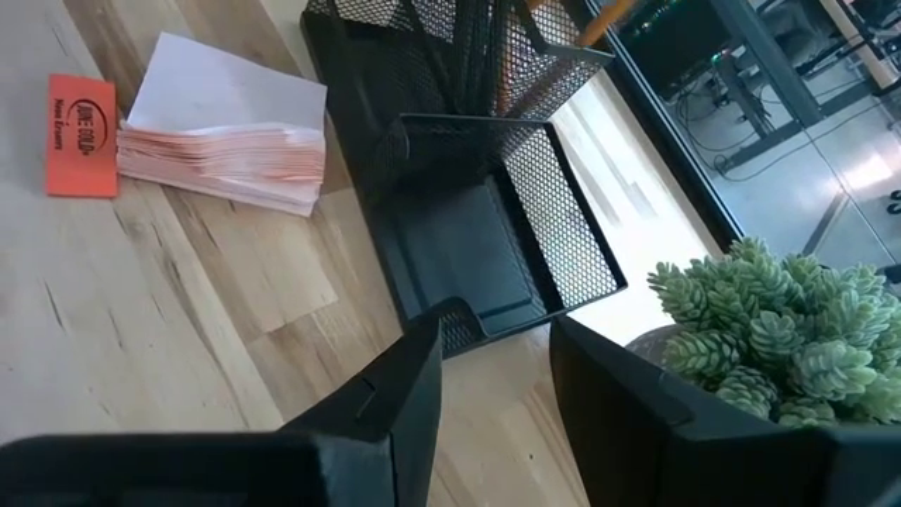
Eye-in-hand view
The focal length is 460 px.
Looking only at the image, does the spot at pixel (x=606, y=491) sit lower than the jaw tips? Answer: Yes
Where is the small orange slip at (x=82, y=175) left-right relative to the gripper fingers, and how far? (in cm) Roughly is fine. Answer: Left by 14cm
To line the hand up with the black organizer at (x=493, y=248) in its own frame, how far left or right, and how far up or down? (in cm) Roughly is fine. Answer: Right by 1cm, then down by 3cm
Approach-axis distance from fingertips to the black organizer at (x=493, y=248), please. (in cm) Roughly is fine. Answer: 15cm
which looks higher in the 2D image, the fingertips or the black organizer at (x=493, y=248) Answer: The black organizer at (x=493, y=248)
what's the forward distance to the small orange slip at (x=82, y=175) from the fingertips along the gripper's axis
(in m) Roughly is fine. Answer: 0.06m
